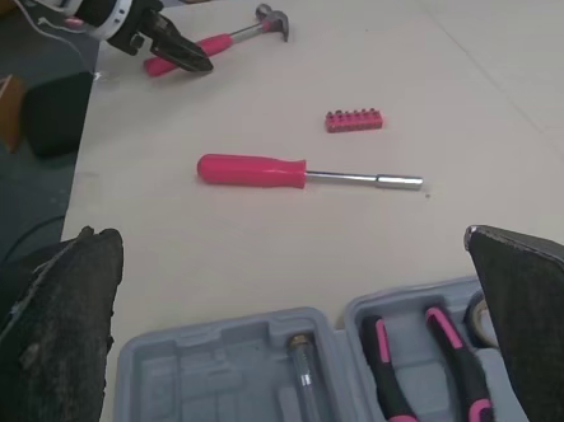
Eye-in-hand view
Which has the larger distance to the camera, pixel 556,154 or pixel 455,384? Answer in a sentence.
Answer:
Between pixel 556,154 and pixel 455,384, the one lying at greater depth is pixel 556,154.
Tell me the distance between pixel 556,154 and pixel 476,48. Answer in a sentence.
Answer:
A string stretched from pixel 556,154 to pixel 476,48 would measure 180 mm.
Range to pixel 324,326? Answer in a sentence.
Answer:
Looking through the camera, pixel 324,326 is about 279 mm away.
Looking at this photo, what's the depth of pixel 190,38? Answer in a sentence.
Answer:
The distance from the camera to pixel 190,38 is 573 mm.
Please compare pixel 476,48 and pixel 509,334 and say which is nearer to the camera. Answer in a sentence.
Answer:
Comparing pixel 476,48 with pixel 509,334, the nearer to the camera is pixel 509,334.
